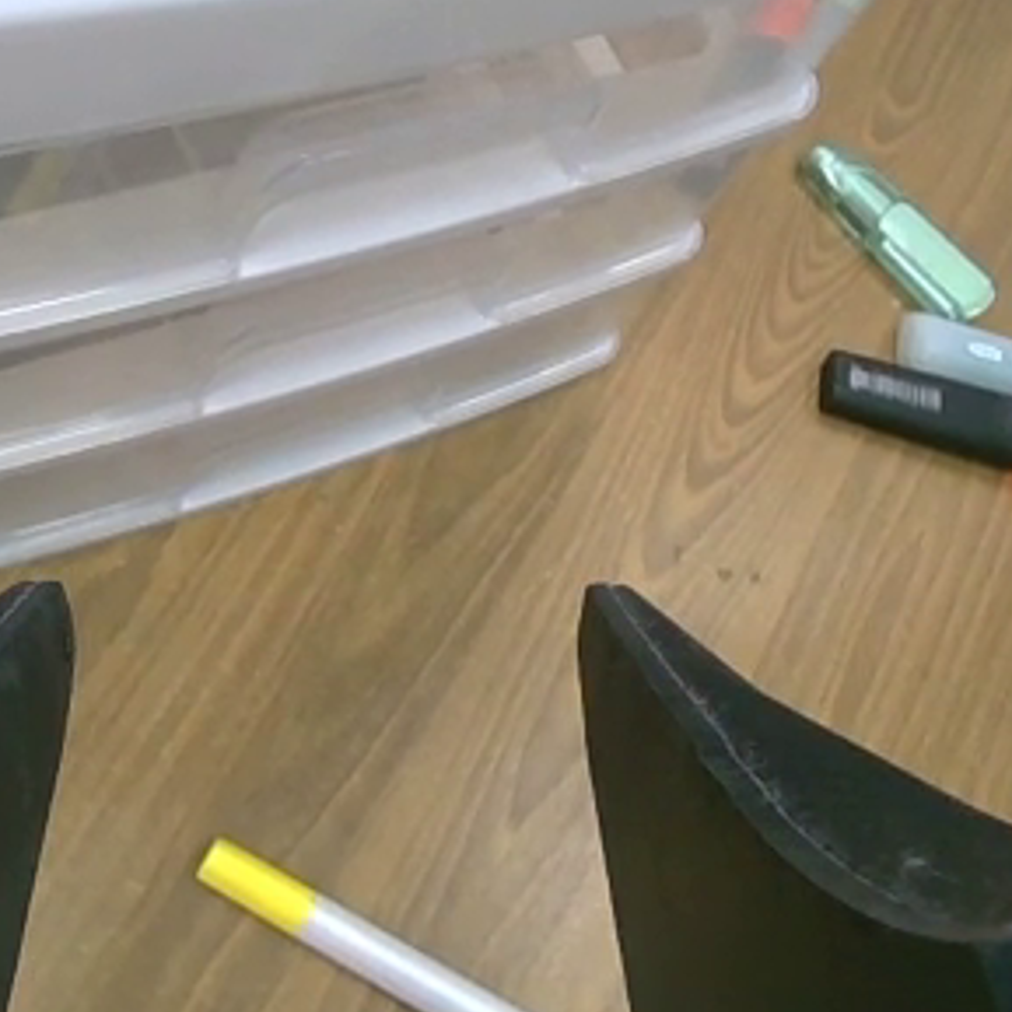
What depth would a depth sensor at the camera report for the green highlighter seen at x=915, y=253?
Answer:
Depth: 49.4 centimetres.
